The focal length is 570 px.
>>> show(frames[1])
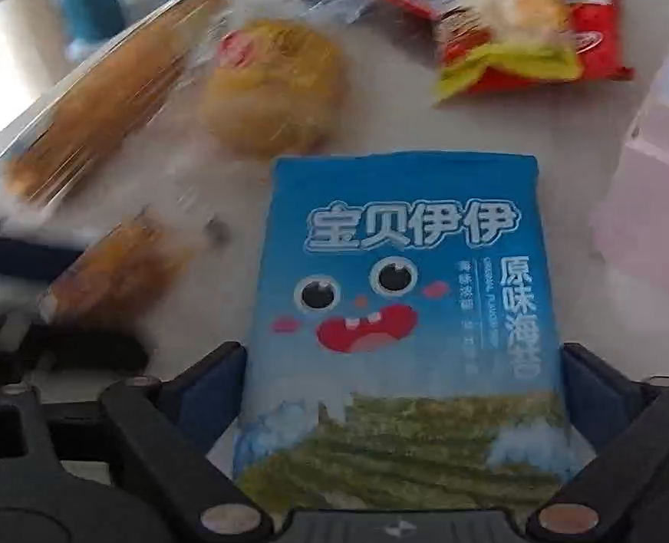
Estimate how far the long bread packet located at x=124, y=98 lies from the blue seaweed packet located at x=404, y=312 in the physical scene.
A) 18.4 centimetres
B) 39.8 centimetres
A) 18.4 centimetres
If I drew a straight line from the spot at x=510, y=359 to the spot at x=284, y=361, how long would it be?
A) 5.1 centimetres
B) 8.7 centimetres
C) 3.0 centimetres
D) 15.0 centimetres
A) 5.1 centimetres
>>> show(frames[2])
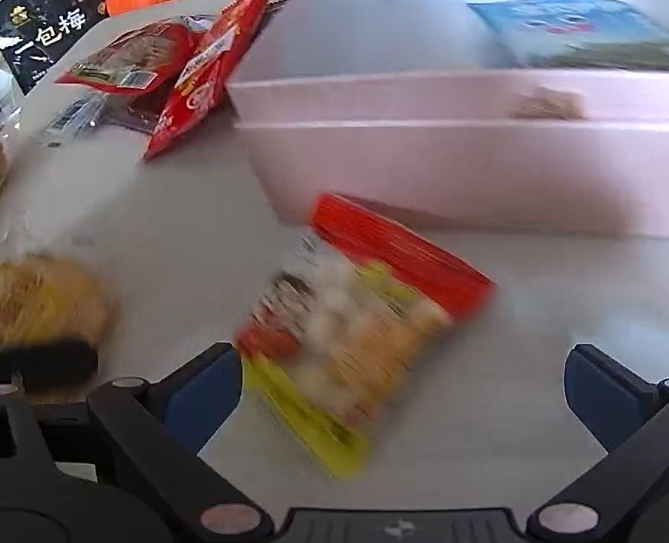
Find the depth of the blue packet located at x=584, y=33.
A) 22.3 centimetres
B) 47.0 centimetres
A) 22.3 centimetres
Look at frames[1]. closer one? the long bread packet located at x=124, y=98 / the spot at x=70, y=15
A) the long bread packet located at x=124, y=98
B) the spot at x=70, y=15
A) the long bread packet located at x=124, y=98
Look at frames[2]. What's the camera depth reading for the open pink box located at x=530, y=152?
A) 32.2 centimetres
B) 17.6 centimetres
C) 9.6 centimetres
B) 17.6 centimetres
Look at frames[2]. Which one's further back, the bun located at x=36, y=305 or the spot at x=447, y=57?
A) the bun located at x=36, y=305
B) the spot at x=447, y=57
B) the spot at x=447, y=57
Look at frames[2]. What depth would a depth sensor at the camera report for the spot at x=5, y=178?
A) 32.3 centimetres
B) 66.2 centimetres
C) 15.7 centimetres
A) 32.3 centimetres
